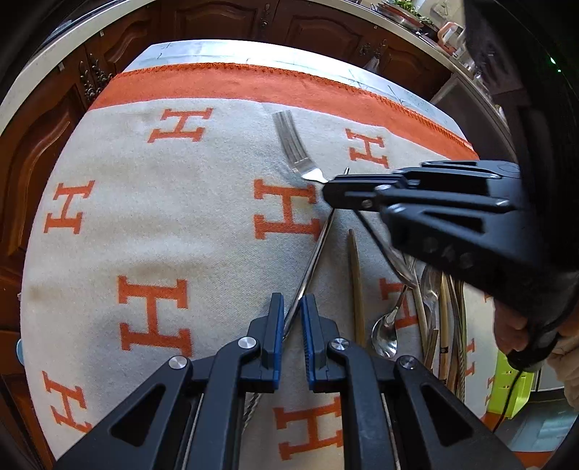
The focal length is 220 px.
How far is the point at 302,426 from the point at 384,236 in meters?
0.148

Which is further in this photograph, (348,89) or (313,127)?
(348,89)

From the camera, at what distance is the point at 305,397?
11.2 cm

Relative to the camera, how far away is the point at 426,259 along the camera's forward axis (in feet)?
0.219

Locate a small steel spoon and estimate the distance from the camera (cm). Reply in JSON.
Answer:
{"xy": [385, 336], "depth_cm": 13.1}

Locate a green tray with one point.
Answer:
[520,394]

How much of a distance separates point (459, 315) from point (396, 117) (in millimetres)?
256

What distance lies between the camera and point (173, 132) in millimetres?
145

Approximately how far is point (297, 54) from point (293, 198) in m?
0.285

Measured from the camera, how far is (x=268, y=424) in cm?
10.0

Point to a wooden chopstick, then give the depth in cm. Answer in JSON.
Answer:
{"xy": [356, 285], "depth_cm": 14.2}

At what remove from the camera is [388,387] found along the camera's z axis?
0.207 ft

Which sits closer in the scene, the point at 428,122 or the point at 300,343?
the point at 300,343

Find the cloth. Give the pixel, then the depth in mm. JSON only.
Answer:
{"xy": [180, 216], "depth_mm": 127}

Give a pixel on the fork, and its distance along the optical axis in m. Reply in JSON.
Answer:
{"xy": [294, 152], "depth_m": 0.167}

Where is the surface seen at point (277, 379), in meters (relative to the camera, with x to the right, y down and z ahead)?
(-0.004, 0.047, 0.067)

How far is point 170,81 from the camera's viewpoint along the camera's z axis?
16.5 centimetres

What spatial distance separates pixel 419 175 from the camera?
0.110m

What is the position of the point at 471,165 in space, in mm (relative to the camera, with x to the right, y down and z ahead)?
(108, -47, 91)

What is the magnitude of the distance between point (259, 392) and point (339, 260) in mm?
101

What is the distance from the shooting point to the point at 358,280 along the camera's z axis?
0.143 m

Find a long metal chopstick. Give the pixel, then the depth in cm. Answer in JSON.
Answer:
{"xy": [313, 253], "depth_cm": 14.3}

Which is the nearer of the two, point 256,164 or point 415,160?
point 256,164
